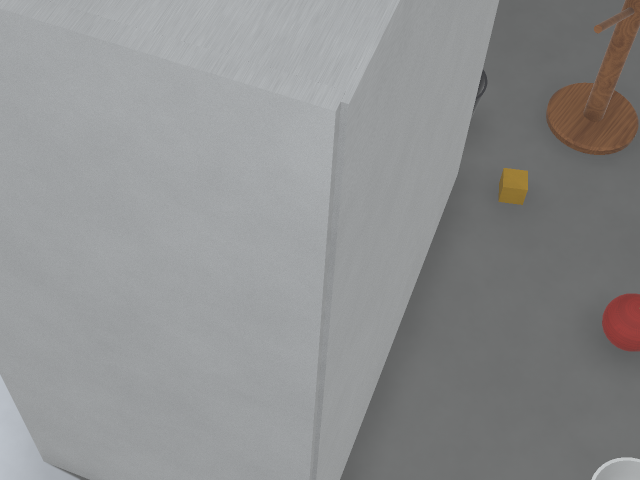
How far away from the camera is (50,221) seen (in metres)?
0.585

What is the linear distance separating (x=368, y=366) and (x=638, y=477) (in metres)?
0.268

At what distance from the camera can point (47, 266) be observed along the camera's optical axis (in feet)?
2.079

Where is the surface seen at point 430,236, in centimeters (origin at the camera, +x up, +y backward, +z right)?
(0.4, -110.6, 12.3)

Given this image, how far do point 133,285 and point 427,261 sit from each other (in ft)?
1.886

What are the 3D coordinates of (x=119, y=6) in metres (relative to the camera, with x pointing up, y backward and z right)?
(0.106, -0.449, -0.091)

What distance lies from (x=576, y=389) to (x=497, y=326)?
107mm

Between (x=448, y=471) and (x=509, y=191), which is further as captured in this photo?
(x=509, y=191)

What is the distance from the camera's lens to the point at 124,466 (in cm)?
89.9

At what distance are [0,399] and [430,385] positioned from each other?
0.445 m

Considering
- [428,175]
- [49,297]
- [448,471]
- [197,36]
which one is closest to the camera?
[197,36]

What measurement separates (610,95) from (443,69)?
567 mm

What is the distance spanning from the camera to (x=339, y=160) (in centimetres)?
45.2

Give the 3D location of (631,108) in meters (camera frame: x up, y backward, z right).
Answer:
(0.168, -1.262, 0.397)

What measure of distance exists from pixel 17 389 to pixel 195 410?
7.77 inches

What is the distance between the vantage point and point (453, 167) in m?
1.107

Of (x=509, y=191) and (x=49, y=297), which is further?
(x=509, y=191)

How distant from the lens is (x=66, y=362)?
75.2 cm

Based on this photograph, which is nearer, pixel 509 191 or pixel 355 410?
pixel 355 410

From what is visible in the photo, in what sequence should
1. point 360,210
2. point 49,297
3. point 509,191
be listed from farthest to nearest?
point 509,191, point 49,297, point 360,210

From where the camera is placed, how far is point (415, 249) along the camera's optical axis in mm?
971

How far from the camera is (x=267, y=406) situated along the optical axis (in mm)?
679

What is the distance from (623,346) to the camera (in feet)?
3.442
